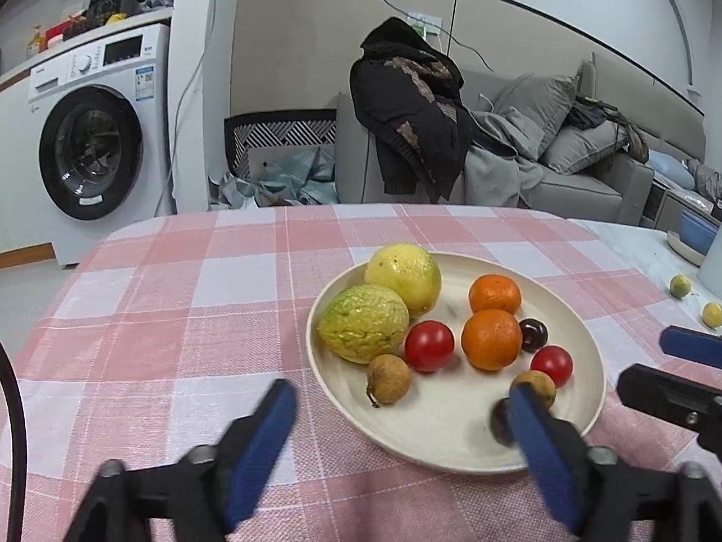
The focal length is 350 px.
Using depth, how far is the green-yellow fruit at [363, 323] from the cream plate at [451, 449]?
a. 4.4 centimeters
b. 8.5 centimeters

b

Before the grasp: does the green-yellow fruit fit within a 11 centimeters grip aperture?
a. No
b. Yes

b

From the camera's point of view, is the red tomato or the cream plate farther away?
a. the red tomato
b. the cream plate

a

Before I do anything, I need to know how wide the red tomato is.
a. 3.0 centimeters
b. 6.0 centimeters

a

